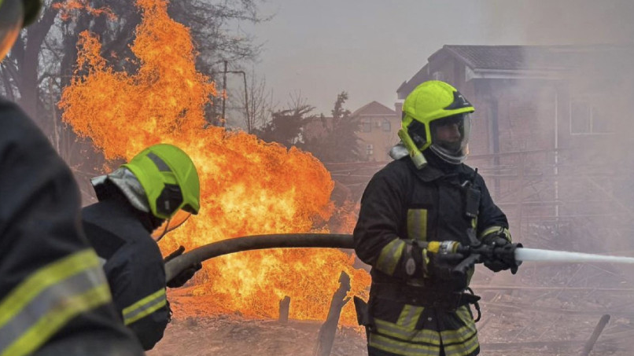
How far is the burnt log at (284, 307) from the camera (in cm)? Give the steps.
Edge pixels: (285, 295), (282, 322)
True size ≈ 34.9 cm
Size in the image = sqrt((285 - 282)^2 + (322 - 295)^2) = 27 px
Focal length ≈ 680 px
Distance = focal length * true size / size in the image = 680 * 34.9 / 27 = 879.0 cm
